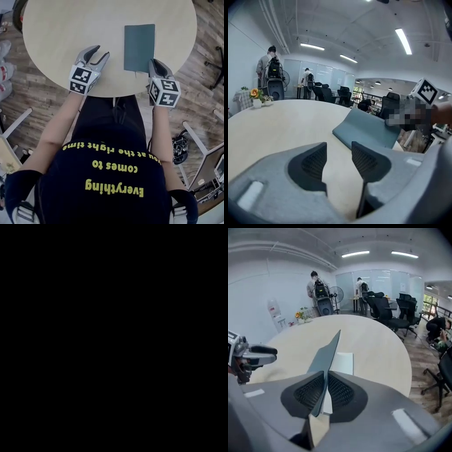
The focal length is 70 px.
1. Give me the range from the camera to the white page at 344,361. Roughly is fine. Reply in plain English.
The white page at 344,361 is at a depth of 25 cm.
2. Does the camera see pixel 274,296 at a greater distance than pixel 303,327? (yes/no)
Yes.
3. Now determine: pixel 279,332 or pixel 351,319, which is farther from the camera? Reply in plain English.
As for pixel 279,332 and pixel 351,319, the farther away is pixel 279,332.
